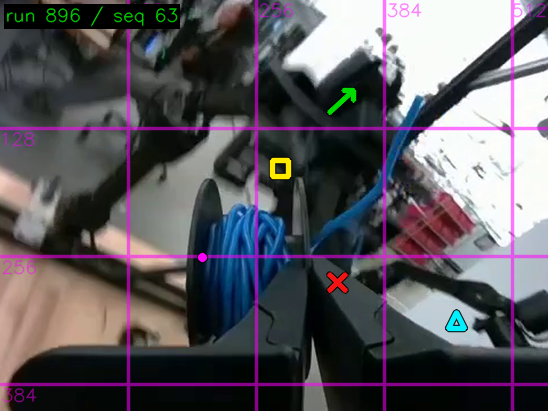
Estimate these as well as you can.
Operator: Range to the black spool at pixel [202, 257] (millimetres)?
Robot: 118
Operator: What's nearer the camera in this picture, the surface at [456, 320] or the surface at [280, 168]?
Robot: surface at [280, 168]
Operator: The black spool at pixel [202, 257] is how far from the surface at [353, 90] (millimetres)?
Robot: 270
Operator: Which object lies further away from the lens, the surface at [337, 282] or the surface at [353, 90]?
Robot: surface at [353, 90]
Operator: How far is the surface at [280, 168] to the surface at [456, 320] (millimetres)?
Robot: 3846
